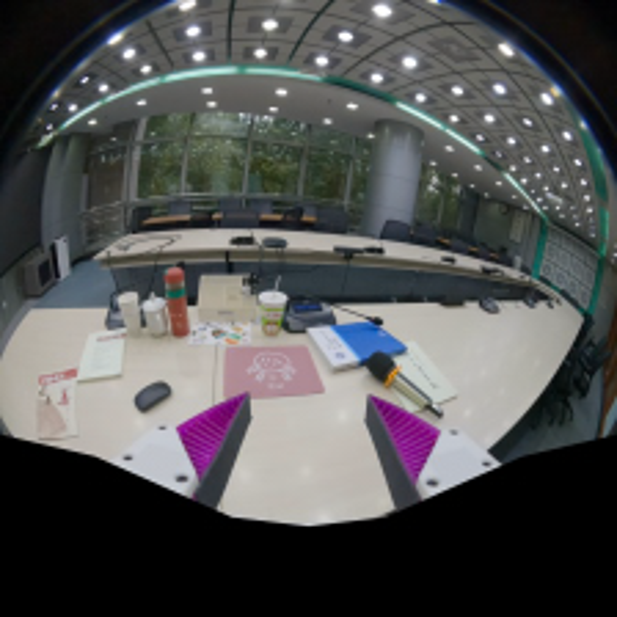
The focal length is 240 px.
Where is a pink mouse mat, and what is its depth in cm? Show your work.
Location: (274, 367)
Endpoints: (224, 373), (315, 373)
Size in the image = 315 - 224 = 91 px
Physical size ≈ 25.3 cm
Distance = focal length · physical size / size in the image = 240 · 25.3 / 91 = 66.7 cm
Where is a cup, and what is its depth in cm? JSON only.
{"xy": [274, 312], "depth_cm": 75.1}
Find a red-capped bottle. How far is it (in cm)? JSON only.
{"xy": [177, 301], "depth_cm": 66.5}
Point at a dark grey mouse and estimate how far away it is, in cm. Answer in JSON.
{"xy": [152, 395], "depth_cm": 45.9}
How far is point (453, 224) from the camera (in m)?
7.415
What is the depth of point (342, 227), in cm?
359.5
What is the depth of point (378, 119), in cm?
348.4
